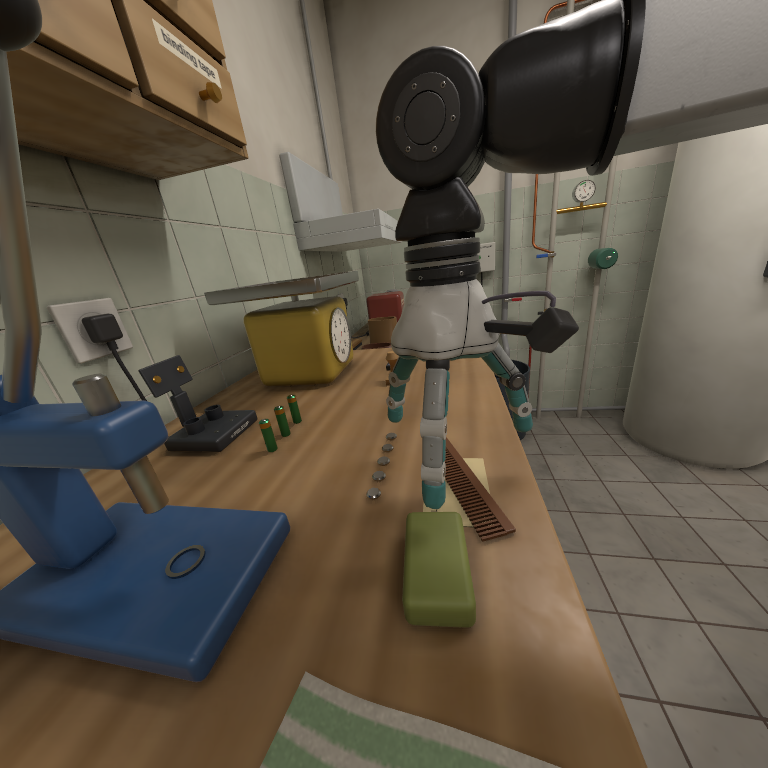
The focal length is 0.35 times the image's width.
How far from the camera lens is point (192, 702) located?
18.1 cm

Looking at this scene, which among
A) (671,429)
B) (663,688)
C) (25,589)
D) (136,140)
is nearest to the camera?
(25,589)

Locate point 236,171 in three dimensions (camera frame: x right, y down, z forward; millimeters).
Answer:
(-392, -565, 795)

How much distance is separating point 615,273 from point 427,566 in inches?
80.94

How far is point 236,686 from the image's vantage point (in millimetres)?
185

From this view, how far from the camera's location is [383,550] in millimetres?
260

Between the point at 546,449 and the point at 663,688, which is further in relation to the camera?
the point at 546,449

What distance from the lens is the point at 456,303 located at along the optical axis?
223mm

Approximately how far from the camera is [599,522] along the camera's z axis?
120.4 centimetres

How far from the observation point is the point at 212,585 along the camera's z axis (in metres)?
0.223

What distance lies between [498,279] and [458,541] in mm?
1835

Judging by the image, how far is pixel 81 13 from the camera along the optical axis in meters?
0.281

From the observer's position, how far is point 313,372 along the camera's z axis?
24.98 inches

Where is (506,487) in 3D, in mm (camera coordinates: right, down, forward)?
(127, 107, 310)

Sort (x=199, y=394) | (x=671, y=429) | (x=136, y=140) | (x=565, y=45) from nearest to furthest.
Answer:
1. (x=565, y=45)
2. (x=136, y=140)
3. (x=199, y=394)
4. (x=671, y=429)

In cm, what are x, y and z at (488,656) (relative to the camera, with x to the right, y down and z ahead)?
(6.4, 16.7, 18.4)

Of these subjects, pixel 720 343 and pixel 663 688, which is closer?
pixel 663 688

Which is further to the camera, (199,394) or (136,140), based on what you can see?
(199,394)

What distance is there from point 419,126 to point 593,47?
90 mm

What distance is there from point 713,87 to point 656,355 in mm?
1716

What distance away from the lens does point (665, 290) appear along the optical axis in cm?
134.0

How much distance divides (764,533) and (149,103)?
200.6 cm

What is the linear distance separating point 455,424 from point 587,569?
40.78 inches
